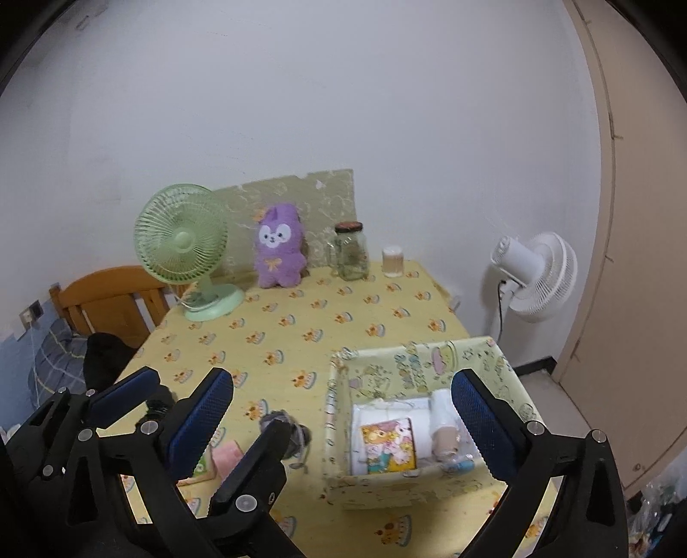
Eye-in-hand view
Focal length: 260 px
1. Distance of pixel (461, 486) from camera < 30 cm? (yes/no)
yes
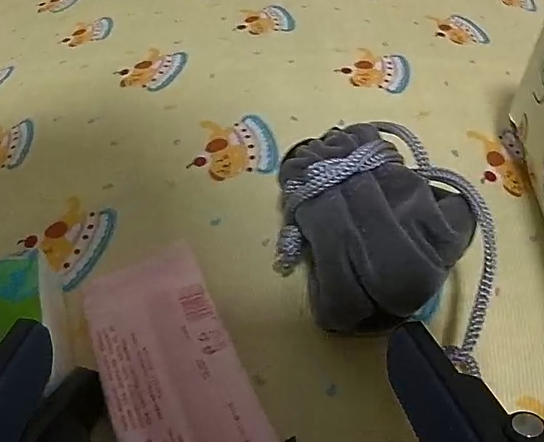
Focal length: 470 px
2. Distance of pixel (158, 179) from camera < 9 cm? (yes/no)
no
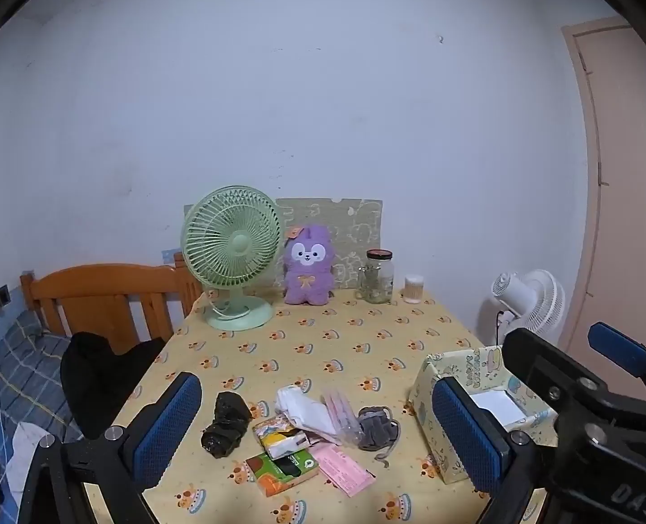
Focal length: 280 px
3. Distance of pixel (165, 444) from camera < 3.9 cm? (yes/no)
no
